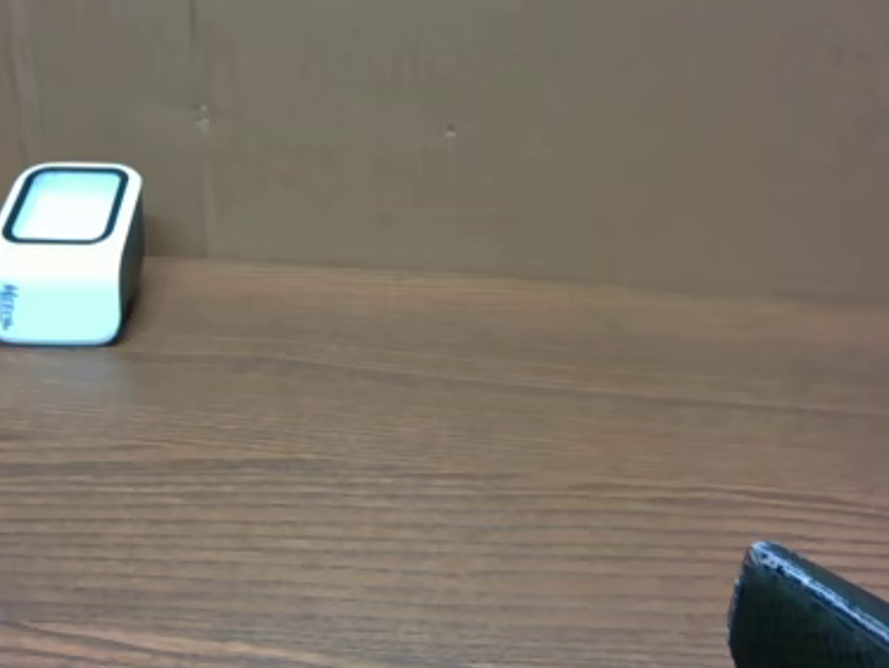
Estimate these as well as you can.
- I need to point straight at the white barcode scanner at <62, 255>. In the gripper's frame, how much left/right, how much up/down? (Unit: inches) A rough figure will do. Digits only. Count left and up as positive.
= [+7, -4]
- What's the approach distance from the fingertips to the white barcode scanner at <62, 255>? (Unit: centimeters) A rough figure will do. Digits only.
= 38
